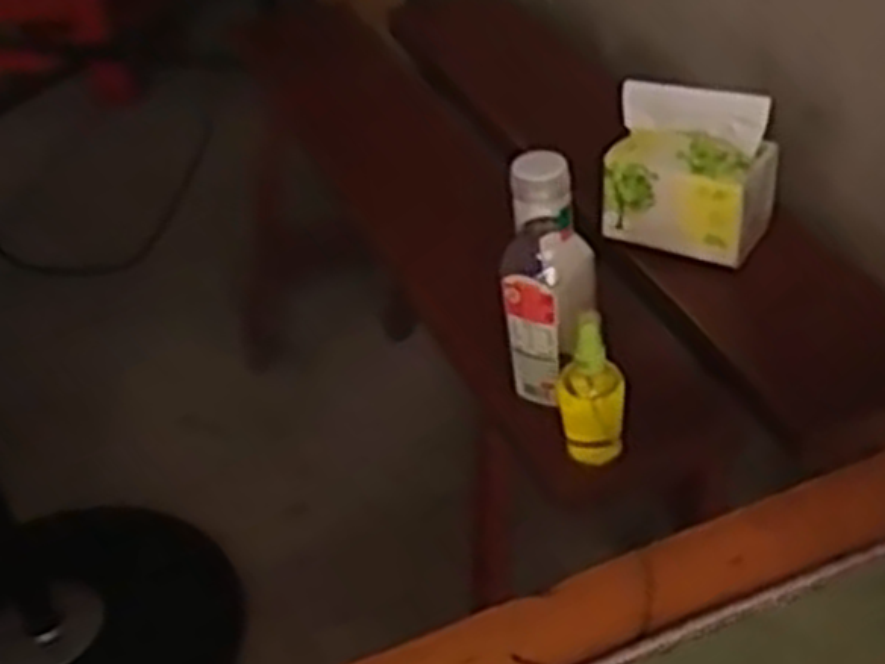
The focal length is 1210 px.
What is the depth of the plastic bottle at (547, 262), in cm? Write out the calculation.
Endpoints: (547, 149), (547, 407)
Physical size ≈ 18.8 cm
Size in the image = 407 - 149 = 258 px
Depth = focal length · physical size / size in the image = 1210 · 18.8 / 258 = 88.2 cm
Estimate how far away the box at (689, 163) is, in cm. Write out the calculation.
Endpoints: (691, 87), (692, 260)
Physical size ≈ 15.0 cm
Size in the image = √((692 - 691)² + (260 - 87)²) = 173 px
Depth = focal length · physical size / size in the image = 1210 · 15.0 / 173 = 104.9 cm
